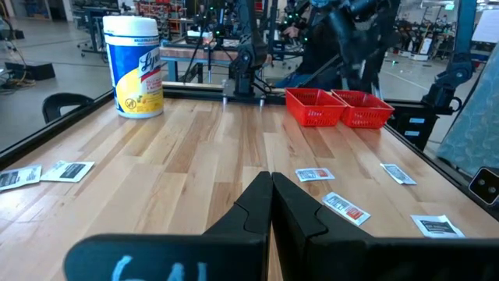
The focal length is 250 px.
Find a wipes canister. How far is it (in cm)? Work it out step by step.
Pixel: (130, 31)
Edges: (129, 16), (138, 117)
Apparent span = √((138 - 129)² + (117 - 16)²) = 101 px
Physical span ≈ 21.0 cm
Depth = focal length × physical span / apparent span = 250 × 21.0 / 101 = 52.0 cm
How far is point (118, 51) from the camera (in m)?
0.516
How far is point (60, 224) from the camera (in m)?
0.297
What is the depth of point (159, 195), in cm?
35.5
